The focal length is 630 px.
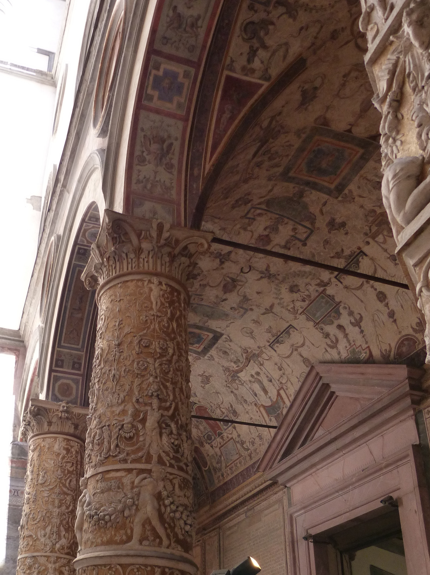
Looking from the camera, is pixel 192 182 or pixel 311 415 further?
pixel 311 415

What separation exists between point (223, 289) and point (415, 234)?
7.76 meters

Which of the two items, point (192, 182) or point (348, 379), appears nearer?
point (192, 182)

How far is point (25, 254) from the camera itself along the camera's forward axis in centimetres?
1702

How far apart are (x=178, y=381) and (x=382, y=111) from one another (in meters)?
2.98

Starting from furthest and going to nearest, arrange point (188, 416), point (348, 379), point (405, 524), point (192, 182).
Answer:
point (348, 379) → point (405, 524) → point (192, 182) → point (188, 416)

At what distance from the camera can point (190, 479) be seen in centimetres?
434

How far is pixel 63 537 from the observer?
7.68 m

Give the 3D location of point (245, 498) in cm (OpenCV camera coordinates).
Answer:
(52, 362, 1083)

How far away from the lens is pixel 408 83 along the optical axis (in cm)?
192

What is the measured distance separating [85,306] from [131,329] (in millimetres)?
4487

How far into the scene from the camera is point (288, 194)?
790 cm

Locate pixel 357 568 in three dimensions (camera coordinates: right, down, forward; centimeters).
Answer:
(188, 368, 827)

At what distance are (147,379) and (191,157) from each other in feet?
7.09

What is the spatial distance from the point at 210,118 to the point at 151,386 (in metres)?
2.56

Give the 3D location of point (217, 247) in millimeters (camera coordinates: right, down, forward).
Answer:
(37, -558, 8711)

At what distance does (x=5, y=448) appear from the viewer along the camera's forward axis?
48.0ft

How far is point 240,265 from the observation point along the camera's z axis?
29.7ft

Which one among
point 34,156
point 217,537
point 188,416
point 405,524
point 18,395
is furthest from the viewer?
point 34,156

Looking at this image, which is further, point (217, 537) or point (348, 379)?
point (217, 537)

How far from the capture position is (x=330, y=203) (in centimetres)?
793

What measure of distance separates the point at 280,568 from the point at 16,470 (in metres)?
7.61

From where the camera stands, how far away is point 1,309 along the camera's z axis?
1638 centimetres
